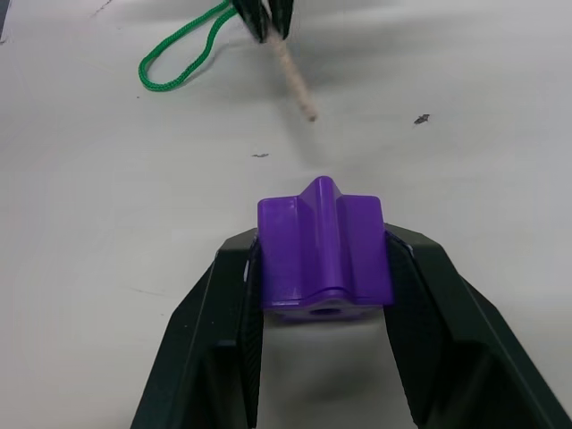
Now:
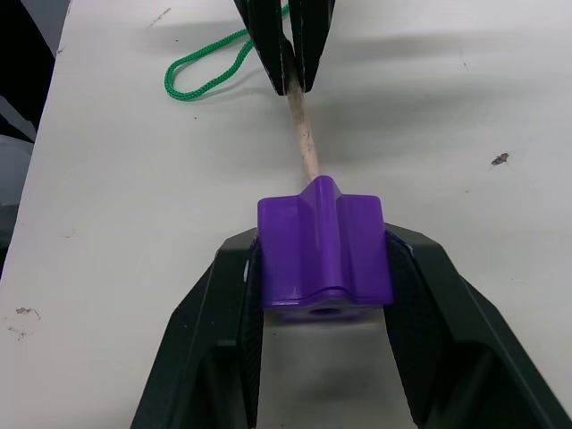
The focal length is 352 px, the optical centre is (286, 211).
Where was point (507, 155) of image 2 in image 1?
[428, 116]
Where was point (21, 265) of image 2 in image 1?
out of view
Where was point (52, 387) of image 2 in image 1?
out of view
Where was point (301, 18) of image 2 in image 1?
moved
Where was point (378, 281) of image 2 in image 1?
on the gripper
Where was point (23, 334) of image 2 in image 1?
out of view
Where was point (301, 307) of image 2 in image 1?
on the gripper
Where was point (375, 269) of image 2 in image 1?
on the gripper
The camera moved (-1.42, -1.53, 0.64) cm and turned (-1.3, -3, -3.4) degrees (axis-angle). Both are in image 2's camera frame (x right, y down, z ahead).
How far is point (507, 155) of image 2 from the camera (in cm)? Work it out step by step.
Match in image 1: (428, 116)
Lens distortion: small
With the camera's turn undone = (428, 116) rotated by (1.3, 3, 3.4) degrees = (457, 114)
Shift in x = 457 − 507 = -50 px
Pixels from centre = 457 − 286 = 171 px
Depth = (focal length × move right − pixels from centre × move ahead) ÷ shift = (352 × (-1.42) − 171 × 0.64) ÷ (-50) = (-499.84 − 109.44) ÷ (-50) = -609.28 ÷ (-50) = 12.2 cm
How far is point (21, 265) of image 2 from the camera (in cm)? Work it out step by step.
Match in image 1: out of view, so can't triangulate
Depth by eye ≈ 10.5 cm
